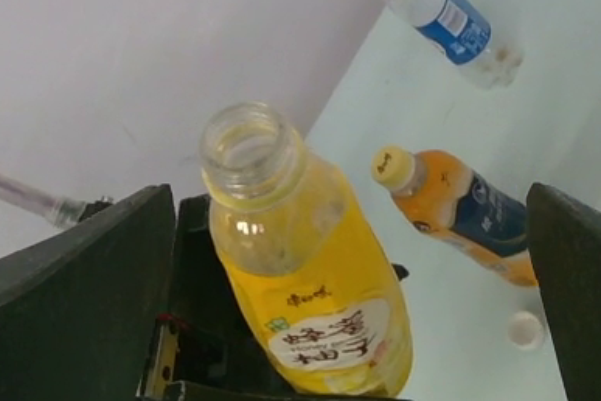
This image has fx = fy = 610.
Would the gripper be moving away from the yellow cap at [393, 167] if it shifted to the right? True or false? false
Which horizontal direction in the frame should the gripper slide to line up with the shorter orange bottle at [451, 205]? right
